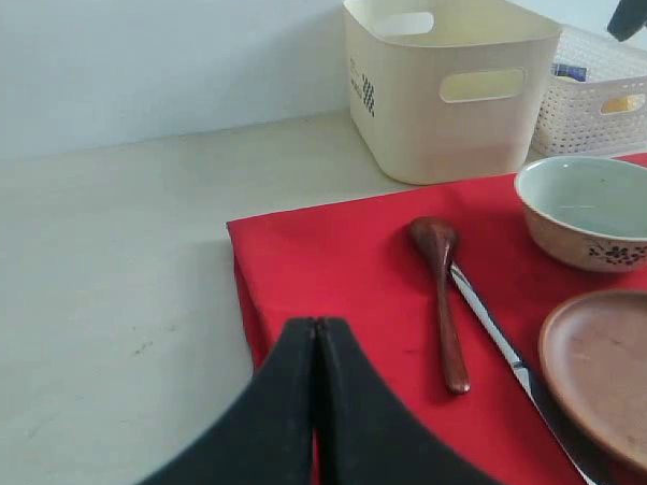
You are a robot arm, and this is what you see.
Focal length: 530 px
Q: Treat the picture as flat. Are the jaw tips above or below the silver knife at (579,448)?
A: In the picture, the jaw tips are above the silver knife at (579,448).
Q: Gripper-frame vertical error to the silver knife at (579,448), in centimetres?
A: Go 14.9 cm down.
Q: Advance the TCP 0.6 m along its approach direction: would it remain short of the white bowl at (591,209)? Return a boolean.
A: false
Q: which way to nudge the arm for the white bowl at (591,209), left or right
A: Looks like right.
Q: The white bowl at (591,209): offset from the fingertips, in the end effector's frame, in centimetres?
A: It's 23.6 cm to the right, 8.4 cm down and 32.9 cm forward in the gripper's frame.
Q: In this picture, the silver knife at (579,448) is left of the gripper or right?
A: Right.
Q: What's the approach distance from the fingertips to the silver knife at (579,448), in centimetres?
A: Looks like 12.7 cm.
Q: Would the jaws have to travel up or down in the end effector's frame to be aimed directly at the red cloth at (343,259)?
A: In the gripper's own frame, the vertical direction toward the red cloth at (343,259) is down.
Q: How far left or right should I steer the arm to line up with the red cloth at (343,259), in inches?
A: Probably 0.9 in to the right.
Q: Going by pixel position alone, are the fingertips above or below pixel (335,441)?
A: The fingertips appear above pixel (335,441) in the picture.
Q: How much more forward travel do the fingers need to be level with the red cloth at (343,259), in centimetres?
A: About 28.7 cm.
